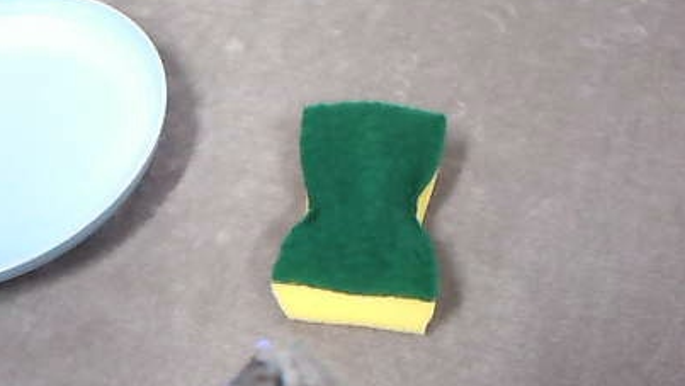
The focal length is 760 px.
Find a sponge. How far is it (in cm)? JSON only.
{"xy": [356, 264], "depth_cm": 31.1}
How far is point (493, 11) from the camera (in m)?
0.438
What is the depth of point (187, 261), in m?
0.359
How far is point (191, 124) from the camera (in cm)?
40.9
